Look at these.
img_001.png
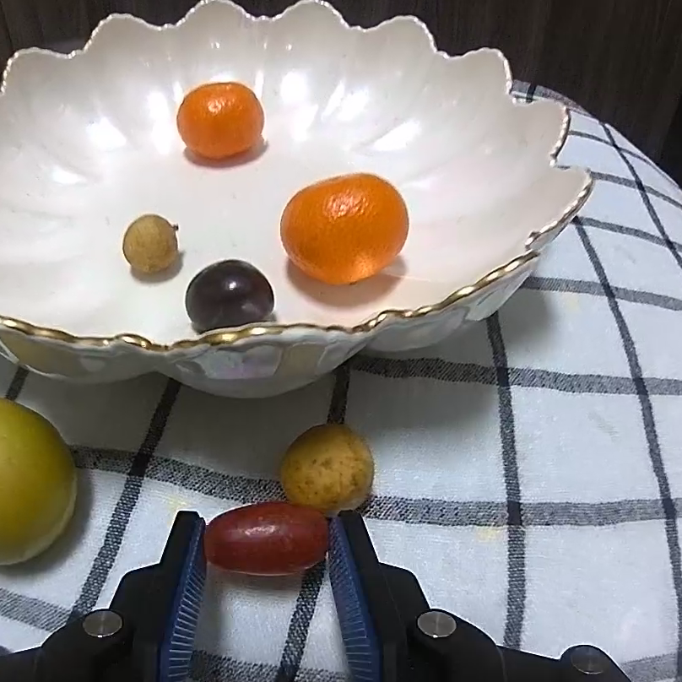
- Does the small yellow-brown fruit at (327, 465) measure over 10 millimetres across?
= yes
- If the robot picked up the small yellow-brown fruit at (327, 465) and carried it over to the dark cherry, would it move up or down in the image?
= up
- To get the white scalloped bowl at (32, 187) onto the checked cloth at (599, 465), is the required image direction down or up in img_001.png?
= down
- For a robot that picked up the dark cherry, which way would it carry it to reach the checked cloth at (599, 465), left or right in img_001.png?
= right
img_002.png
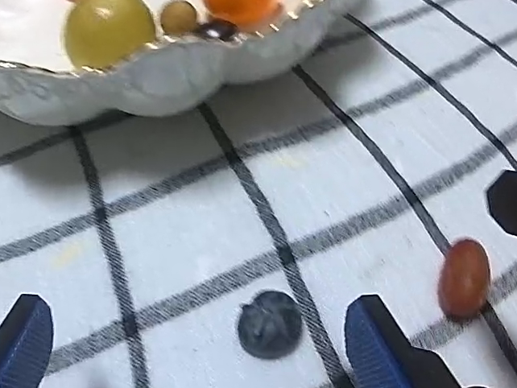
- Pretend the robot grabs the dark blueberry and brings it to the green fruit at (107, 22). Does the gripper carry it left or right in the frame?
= left
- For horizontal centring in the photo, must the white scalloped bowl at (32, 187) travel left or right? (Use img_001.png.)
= right
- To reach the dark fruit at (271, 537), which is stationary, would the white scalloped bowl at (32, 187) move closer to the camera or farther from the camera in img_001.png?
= closer
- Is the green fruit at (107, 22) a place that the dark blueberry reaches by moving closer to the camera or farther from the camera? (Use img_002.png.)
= farther
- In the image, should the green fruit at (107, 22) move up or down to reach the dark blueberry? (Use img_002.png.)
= down
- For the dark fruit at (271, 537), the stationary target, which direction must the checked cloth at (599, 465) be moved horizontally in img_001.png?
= left
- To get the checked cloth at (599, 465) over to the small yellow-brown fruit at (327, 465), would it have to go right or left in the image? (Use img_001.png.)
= left
